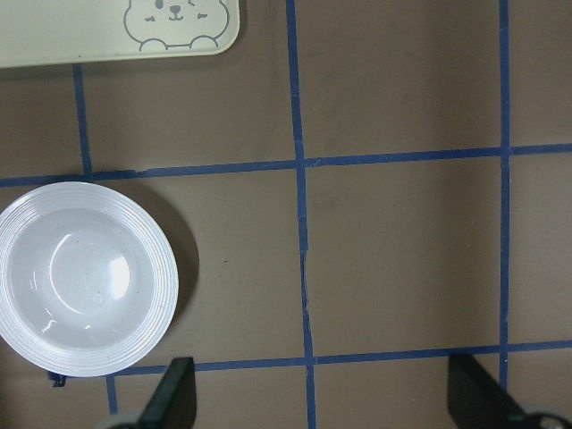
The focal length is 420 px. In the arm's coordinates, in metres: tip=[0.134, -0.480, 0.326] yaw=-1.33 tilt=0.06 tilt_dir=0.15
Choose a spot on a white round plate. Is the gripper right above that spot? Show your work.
White round plate: pixel (90, 281)
Where the gripper would land: (297, 248)
Error right in the image ≈ -0.247 m
Error up in the image ≈ -0.034 m
Image right, in the arm's axes = (cos(yaw), sin(yaw)) = (cos(-1.33), sin(-1.33)) = (0.238, -0.971)
Image up, in the arm's axes = (-sin(yaw), cos(yaw)) = (0.971, 0.238)
Move = error right · image right + error up · image up = -0.247 · (0.238, -0.971) + (-0.034) · (0.971, 0.238) = (-0.092, 0.232) m
Goal = tip + move = (0.134, -0.480) + (-0.092, 0.232) = (0.042, -0.248) m
Distance to move = √((-0.092)² + 0.232²) = 0.250 m
Lined up (within 0.02 m)? 0.250 ≥ 0.02, so no
